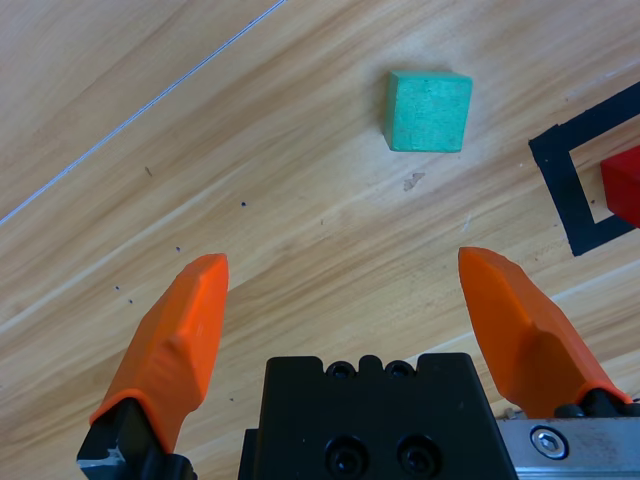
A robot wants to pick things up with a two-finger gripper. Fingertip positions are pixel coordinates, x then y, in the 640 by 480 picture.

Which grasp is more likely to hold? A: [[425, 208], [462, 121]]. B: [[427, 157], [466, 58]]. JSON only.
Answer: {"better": "B", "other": "finger_hits_object"}

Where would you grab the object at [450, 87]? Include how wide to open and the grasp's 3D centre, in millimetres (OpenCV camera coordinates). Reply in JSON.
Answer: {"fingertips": [[369, 106], [470, 108]], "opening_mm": 62, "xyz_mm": [62, -84, 241]}

